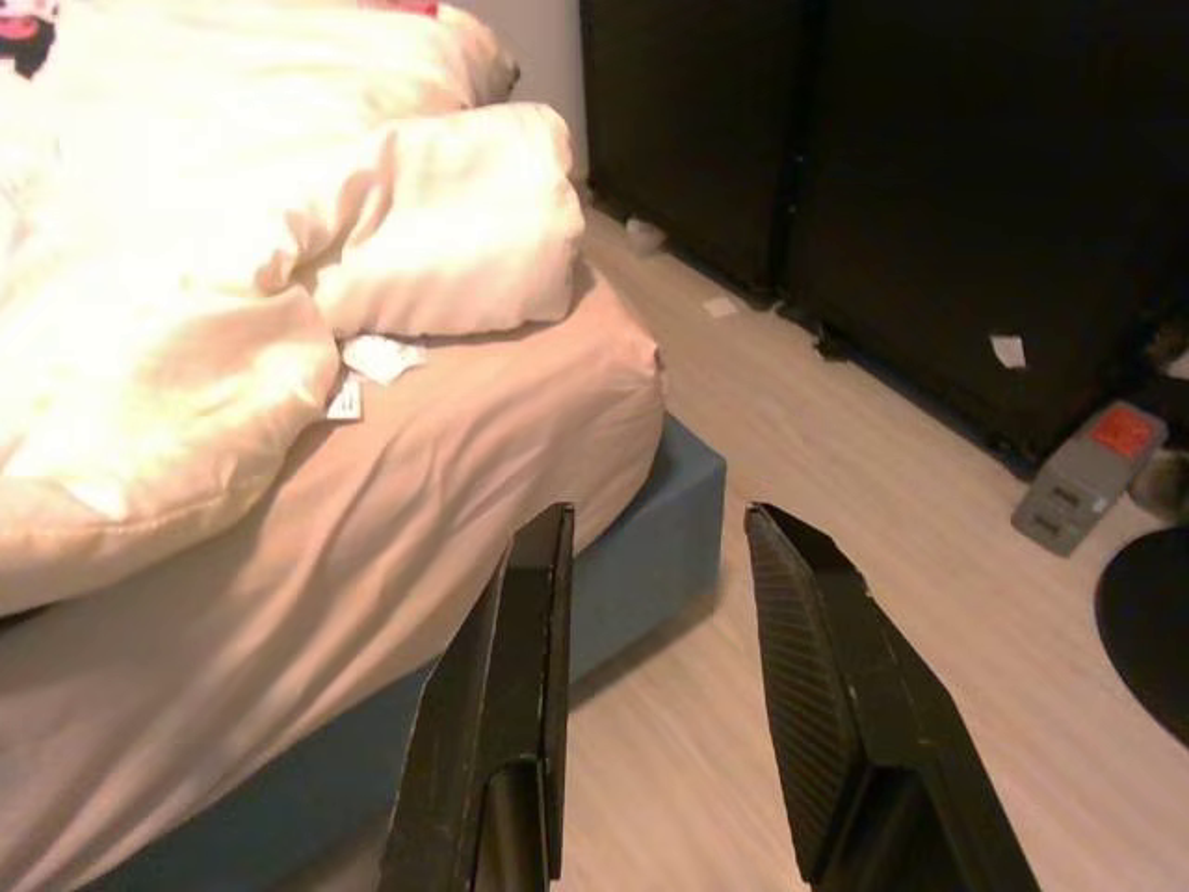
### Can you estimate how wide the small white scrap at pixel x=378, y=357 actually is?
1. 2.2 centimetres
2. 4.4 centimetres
2. 4.4 centimetres

